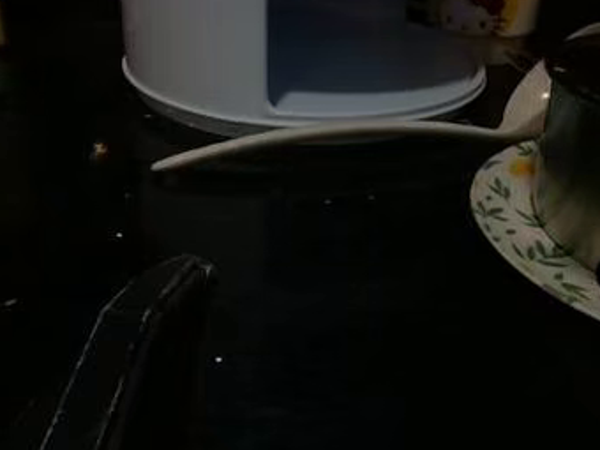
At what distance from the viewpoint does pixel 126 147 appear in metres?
0.388

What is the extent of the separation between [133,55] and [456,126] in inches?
7.54

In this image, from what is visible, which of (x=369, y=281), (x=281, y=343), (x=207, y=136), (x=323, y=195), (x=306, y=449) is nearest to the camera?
(x=306, y=449)

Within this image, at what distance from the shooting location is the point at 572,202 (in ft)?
0.945

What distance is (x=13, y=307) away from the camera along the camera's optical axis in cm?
27.2

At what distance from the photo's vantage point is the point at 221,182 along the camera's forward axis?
13.99 inches

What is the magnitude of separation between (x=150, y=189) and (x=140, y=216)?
0.078 ft

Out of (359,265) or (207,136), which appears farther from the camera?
(207,136)

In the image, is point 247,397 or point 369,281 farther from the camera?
point 369,281

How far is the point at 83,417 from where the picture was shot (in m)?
0.071

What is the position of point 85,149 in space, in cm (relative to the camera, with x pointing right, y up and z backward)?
(-11.2, 4.0, -38.5)

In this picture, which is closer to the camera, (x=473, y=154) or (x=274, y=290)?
(x=274, y=290)

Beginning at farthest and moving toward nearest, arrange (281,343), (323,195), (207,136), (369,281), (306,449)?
(207,136) > (323,195) > (369,281) > (281,343) > (306,449)

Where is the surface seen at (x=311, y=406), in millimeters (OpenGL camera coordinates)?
(4, -57, -229)

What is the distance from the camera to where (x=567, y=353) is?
9.79 inches

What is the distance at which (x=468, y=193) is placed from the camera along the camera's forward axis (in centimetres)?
35.0

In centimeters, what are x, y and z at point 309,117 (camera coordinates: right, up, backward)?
(0.6, 5.9, -38.9)

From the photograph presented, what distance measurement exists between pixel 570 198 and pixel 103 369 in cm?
25.2

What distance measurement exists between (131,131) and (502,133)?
8.07 inches

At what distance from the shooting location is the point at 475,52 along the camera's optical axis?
0.492 metres

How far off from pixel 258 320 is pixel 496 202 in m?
0.132

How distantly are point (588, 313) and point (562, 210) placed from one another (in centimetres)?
5.9

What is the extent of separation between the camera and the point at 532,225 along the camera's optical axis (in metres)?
0.320
